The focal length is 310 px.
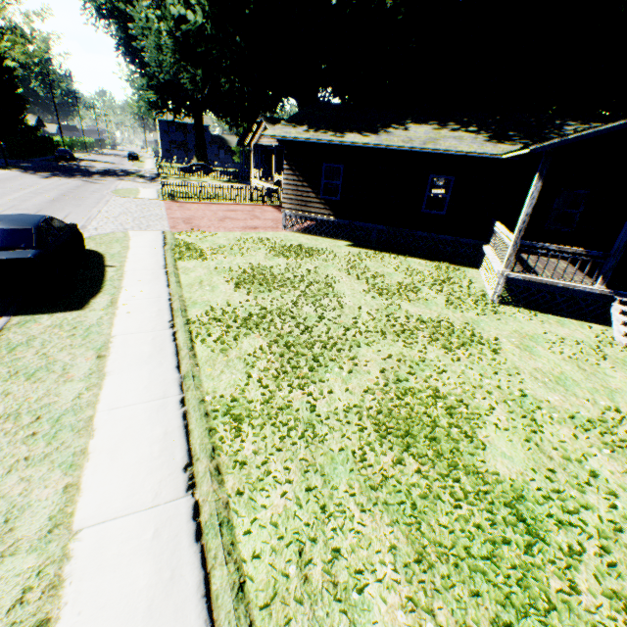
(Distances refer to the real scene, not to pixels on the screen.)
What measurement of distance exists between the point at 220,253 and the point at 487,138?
1195 cm

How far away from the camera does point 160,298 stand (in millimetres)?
8109

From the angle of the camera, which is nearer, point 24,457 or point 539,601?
point 539,601

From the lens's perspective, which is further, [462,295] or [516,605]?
[462,295]

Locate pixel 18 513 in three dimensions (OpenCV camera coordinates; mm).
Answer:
(-3069, 2082, 3258)

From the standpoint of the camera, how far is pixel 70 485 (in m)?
3.57

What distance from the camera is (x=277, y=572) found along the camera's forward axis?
10.2ft

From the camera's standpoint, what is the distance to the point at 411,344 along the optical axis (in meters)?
7.36

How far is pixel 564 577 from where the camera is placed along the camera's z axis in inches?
128

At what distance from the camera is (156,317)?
7184 mm

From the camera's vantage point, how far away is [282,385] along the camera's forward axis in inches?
221

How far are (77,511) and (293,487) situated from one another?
2328 mm

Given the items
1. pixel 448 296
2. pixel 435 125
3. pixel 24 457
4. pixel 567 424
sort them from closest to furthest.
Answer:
pixel 24 457 < pixel 567 424 < pixel 448 296 < pixel 435 125

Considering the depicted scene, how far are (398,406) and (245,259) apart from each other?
341 inches

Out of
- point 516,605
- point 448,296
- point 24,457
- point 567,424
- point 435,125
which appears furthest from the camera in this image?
point 435,125

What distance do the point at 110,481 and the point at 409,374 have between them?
16.6ft

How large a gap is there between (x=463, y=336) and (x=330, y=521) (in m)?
5.84

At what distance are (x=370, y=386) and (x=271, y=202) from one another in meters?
23.1

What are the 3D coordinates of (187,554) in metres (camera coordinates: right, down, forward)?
(-1.24, 2.36, 3.08)

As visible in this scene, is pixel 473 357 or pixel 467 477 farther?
pixel 473 357

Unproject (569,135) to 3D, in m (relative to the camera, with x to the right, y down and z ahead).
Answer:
(6.25, -4.34, 7.64)

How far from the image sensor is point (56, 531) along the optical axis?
315cm

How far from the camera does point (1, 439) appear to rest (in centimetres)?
402
